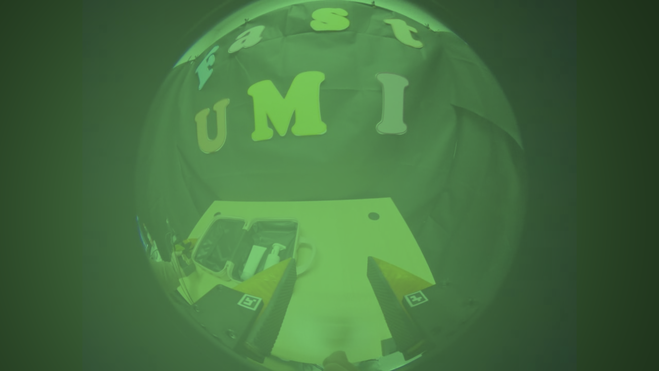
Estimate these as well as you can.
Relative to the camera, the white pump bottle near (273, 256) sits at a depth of 51.8 centimetres.
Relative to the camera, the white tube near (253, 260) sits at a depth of 51.1 centimetres.
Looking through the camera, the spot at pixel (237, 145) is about 69.9 centimetres away.
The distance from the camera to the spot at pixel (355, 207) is 82.9 centimetres.
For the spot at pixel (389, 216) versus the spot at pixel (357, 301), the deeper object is the spot at pixel (389, 216).
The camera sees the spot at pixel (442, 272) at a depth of 89.3 centimetres.
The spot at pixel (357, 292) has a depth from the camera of 43.8 centimetres.
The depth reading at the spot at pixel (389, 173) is 78.7 centimetres.
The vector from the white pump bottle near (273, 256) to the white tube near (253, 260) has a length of 8.1 centimetres.
